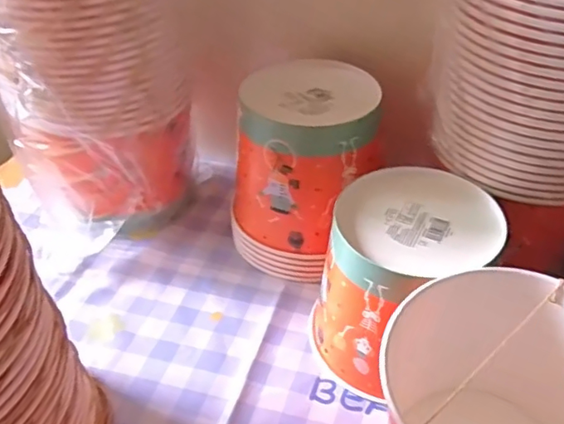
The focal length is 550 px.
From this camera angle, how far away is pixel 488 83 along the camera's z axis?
15.50 inches

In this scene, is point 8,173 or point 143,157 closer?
point 143,157

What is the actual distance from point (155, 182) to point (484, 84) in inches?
12.95

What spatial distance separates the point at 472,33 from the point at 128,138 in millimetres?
310

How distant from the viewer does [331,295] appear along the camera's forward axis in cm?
43.7

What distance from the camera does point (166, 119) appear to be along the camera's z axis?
535 millimetres

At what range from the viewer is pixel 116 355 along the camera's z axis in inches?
19.37

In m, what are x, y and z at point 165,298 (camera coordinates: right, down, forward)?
(-0.110, 0.083, 0.541)

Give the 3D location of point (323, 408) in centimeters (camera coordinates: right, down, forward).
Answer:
(3.4, 16.0, 44.3)

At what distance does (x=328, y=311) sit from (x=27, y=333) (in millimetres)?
216

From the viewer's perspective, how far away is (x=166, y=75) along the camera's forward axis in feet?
1.688

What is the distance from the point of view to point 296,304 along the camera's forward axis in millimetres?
530

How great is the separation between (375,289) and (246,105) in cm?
21.3

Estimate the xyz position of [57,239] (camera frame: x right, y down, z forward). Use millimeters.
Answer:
(-233, 30, 610)

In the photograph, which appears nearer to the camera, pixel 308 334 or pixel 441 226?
pixel 441 226

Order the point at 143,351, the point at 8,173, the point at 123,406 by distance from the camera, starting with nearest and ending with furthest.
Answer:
1. the point at 123,406
2. the point at 143,351
3. the point at 8,173

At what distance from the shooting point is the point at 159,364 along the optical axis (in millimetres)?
484

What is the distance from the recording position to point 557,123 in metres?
0.388

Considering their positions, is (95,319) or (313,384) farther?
(95,319)

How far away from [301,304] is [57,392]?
0.759 feet

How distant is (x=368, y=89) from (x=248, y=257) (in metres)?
0.207

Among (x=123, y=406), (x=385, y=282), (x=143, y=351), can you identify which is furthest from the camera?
(x=143, y=351)

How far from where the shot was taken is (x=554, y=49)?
358mm
